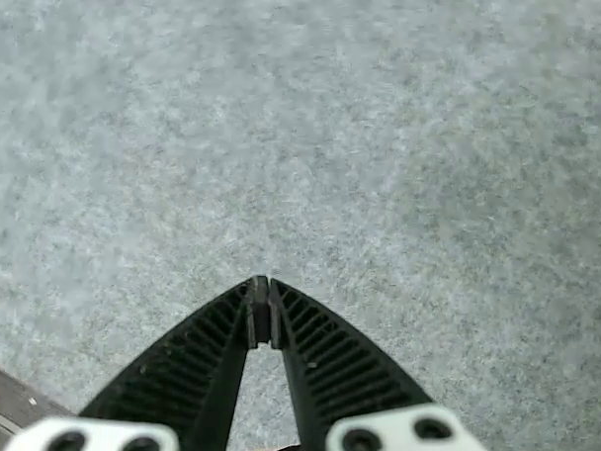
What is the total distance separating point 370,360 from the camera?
0.312ft

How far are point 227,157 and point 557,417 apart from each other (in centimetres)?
24.7

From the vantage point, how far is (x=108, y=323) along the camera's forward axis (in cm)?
26.7

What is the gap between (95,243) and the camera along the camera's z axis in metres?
0.26

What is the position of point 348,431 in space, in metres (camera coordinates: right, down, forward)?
(0.008, 0.033, 0.072)

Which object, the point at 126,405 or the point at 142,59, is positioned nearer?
the point at 126,405

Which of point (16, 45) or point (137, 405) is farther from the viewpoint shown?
point (16, 45)

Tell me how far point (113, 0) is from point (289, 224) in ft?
0.48

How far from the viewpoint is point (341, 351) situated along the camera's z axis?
99mm

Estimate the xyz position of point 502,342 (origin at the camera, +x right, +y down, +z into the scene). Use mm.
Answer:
(116, 67, 265)

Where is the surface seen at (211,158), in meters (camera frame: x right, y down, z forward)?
(-0.049, -0.036, 0.243)

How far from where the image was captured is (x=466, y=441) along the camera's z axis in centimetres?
7.2

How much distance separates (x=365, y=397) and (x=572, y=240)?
21.5cm

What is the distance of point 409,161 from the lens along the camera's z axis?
242 millimetres

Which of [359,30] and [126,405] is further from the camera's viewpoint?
[359,30]

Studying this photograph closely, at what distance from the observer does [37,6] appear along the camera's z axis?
22.7 cm

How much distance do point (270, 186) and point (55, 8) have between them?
0.470 ft

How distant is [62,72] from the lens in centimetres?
23.4

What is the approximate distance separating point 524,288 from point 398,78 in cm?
13.6

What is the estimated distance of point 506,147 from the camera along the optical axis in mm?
240

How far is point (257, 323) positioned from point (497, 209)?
0.573 ft
